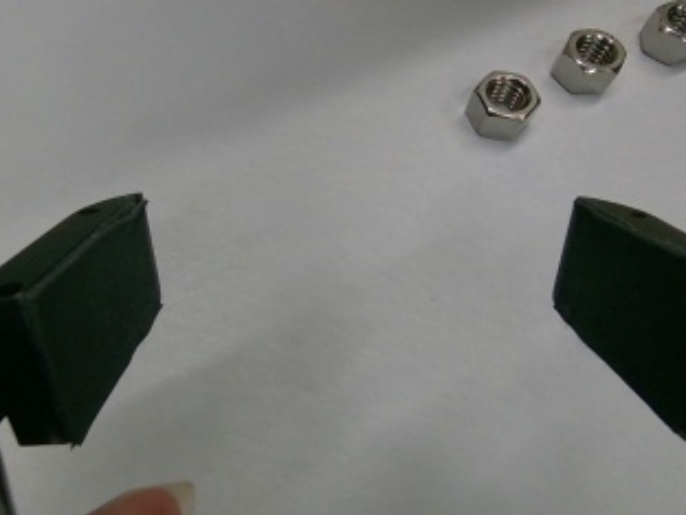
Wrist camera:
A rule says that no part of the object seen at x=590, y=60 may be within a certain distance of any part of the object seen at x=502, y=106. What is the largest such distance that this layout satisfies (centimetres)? around 1.8 centimetres
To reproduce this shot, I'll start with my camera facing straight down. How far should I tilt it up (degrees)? around 24°
